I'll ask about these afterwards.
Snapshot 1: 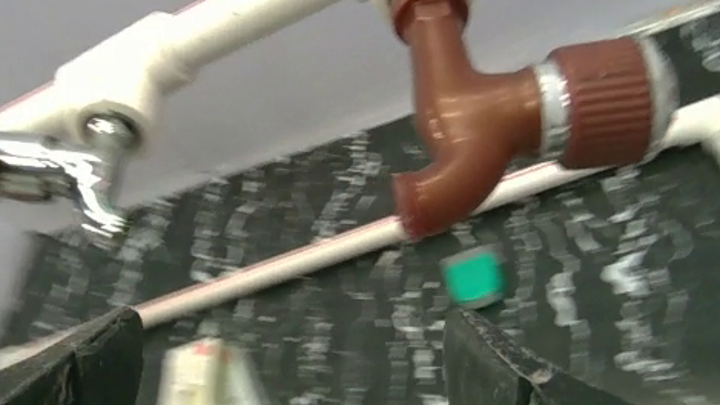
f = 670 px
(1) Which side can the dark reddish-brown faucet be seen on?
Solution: right
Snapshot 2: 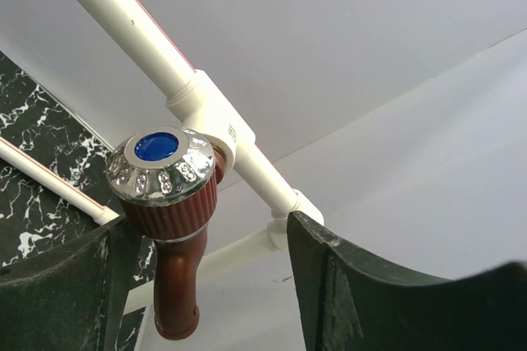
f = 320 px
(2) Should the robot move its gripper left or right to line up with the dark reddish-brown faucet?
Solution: left
